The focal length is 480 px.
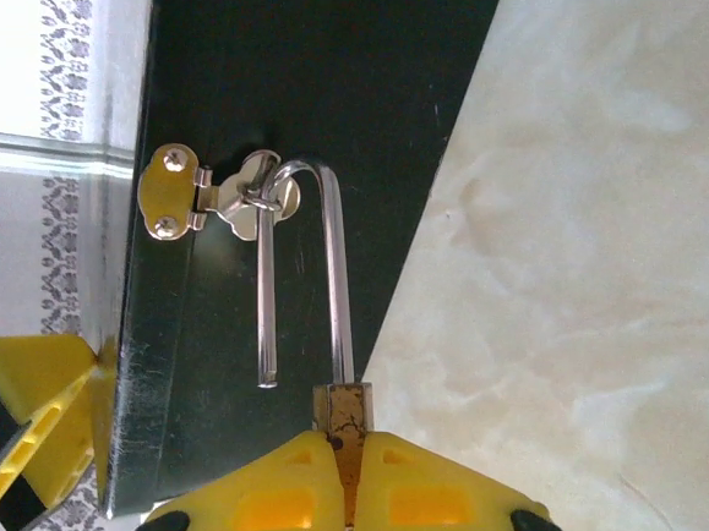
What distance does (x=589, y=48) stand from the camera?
0.359 ft

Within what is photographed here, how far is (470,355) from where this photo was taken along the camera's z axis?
136 mm

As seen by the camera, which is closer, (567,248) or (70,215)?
(567,248)

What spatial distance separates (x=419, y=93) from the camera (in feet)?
0.433

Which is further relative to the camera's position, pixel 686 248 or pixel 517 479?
pixel 517 479

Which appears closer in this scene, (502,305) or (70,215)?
(502,305)

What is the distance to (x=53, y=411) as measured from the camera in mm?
160

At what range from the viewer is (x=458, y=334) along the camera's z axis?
0.459 feet

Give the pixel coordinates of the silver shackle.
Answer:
(339, 261)

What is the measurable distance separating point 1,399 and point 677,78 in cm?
19.9

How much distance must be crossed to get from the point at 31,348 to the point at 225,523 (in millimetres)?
141

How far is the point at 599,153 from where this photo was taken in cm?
10.7

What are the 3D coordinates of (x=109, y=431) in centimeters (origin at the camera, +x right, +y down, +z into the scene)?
(-7.9, 5.3, 15.0)

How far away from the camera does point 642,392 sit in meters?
0.098

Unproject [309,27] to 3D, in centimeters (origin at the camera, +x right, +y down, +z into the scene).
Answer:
(-1.0, -5.2, 10.7)

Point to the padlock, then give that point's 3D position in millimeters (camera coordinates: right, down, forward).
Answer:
(345,408), at (-2, 27, 91)

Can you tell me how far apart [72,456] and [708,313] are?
249 mm

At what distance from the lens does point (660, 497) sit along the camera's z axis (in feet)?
0.309

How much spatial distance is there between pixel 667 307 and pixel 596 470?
39 millimetres
